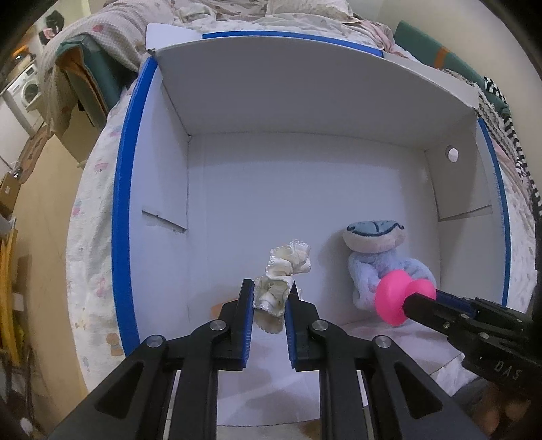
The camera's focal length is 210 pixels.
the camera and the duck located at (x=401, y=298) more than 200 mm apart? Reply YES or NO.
NO
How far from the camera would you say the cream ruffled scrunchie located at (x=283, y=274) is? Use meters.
0.110 m
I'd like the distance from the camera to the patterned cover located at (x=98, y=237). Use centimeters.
19.5 cm
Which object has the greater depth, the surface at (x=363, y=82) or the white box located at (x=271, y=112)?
The white box located at (x=271, y=112)
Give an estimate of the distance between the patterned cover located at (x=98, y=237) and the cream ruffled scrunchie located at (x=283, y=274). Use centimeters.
23.5 cm
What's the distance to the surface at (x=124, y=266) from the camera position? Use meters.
0.081 m
